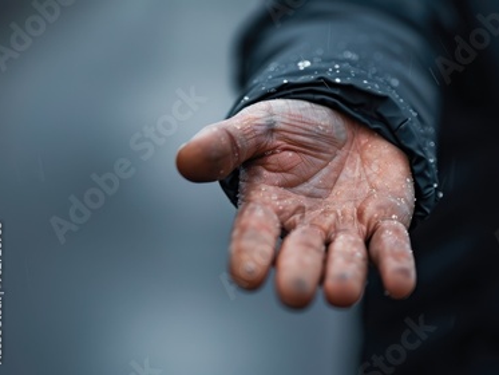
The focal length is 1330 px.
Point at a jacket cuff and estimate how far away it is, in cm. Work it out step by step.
Position in the image: (360, 107)
Opposite edges: (261, 72), (435, 153)
Span in pixels = √((435 − 261)² + (153 − 72)²) = 192 px
Physical span ≈ 11.5 cm
Distance from the camera = focal length × physical span ÷ span in pixels = 1330 × 11.5 ÷ 192 = 79.7 cm
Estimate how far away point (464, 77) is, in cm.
97.7
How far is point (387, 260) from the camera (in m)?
0.699
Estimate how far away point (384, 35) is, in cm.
91.2
